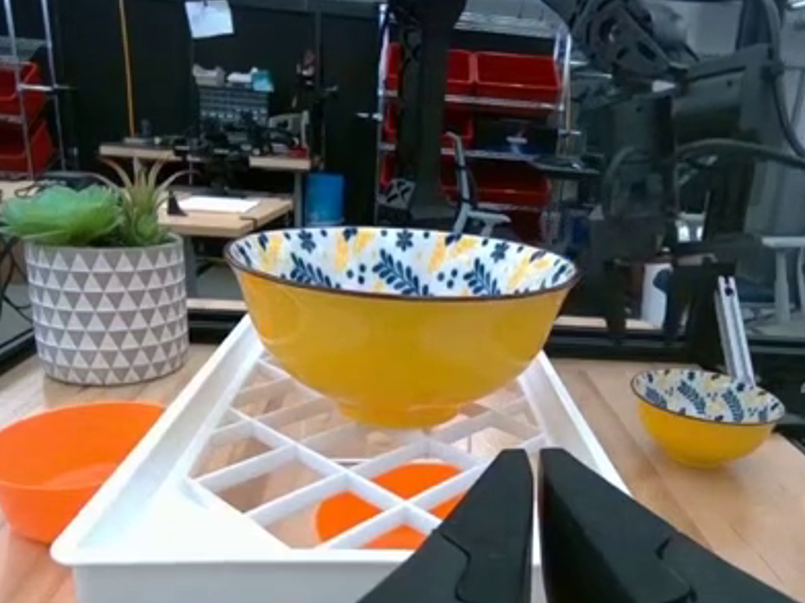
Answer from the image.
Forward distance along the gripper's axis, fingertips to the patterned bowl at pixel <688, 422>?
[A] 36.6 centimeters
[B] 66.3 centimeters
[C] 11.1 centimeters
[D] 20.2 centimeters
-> A
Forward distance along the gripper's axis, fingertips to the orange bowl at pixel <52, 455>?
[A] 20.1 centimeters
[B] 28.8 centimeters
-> B
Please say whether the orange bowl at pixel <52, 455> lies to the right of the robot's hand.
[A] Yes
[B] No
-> B
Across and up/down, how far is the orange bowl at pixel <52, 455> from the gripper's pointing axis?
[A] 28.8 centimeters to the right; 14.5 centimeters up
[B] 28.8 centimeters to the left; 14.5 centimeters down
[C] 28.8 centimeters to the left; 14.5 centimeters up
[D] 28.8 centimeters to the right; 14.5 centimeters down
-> B
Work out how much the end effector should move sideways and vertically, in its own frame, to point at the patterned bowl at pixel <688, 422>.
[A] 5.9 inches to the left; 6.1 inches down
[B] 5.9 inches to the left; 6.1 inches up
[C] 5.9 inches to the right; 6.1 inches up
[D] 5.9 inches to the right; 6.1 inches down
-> D
